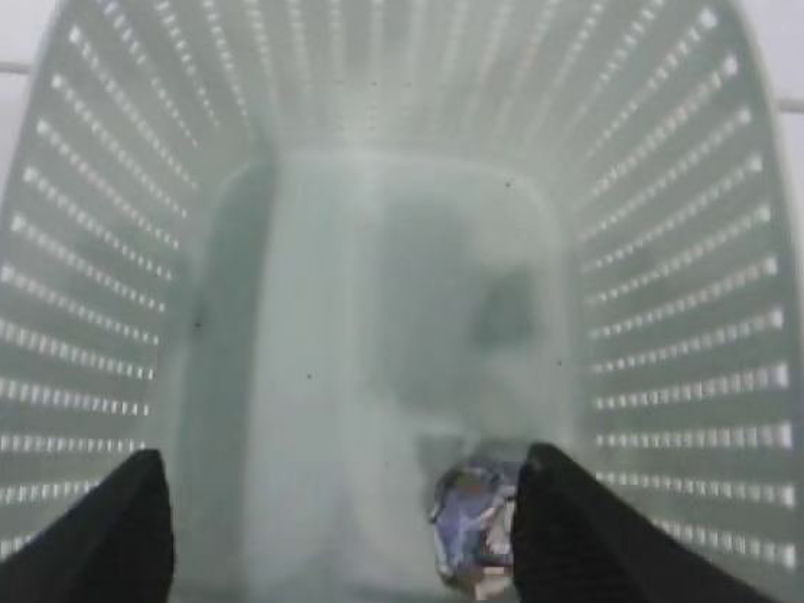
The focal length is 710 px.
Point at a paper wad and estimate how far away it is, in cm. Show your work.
Position in the image: (477, 530)
Endpoints: (466, 595), (478, 454)
Size in pixels = √((478 − 466)² + (595 − 454)²) = 142 px
True size ≈ 4.0 cm
Distance = focal length × true size / size in pixels = 710 × 4.0 / 142 = 20.0 cm
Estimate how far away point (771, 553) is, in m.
0.136
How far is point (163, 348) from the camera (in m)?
0.219
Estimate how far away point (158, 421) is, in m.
0.214
